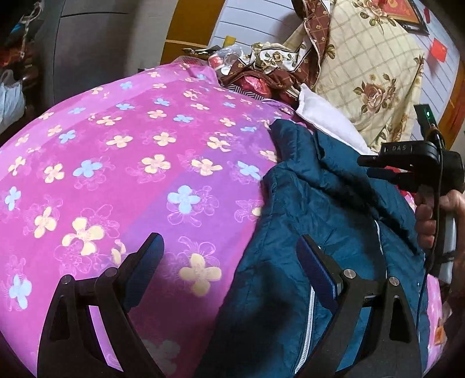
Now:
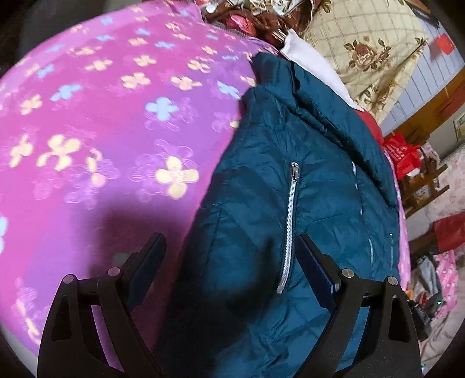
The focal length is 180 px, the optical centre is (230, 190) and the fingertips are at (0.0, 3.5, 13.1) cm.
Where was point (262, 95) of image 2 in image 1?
[283, 179]
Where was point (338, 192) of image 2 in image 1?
[361, 264]
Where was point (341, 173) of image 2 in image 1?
[364, 244]
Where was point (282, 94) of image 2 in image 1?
[303, 169]
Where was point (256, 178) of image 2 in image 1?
[278, 274]
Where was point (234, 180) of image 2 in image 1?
[257, 279]
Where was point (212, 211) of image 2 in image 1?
[235, 310]
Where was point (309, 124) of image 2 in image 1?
[332, 197]
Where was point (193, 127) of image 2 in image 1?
[215, 220]
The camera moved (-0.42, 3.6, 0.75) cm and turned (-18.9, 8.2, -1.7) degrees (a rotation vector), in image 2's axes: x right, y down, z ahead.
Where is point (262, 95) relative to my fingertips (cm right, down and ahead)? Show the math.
Match in image 1: (283, 179)
Lens distortion: too large to triangulate
Depth ~ 20.6 cm
Right of the camera ~ 4.2 cm
Down from the camera ~ -12.2 cm
From the fingertips = (right, down, depth) - fingertips = (4.2, -12.2, 20.6) - (0.0, 3.5, 13.1) = (4.2, -15.7, 7.5) cm
Would closing now pinch that exact spot? no
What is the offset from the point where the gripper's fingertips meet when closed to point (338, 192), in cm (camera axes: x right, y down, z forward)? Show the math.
Match in image 1: (361, 264)
Lens distortion: too large to triangulate
Depth ~ 20.7 cm
Right of the camera ~ 14.4 cm
Down from the camera ~ 0.3 cm
From the fingertips = (right, down, depth) - fingertips = (14.4, 0.3, 20.7) - (0.0, 3.5, 13.1) = (14.4, -3.2, 7.6) cm
Would closing now pinch that exact spot? no
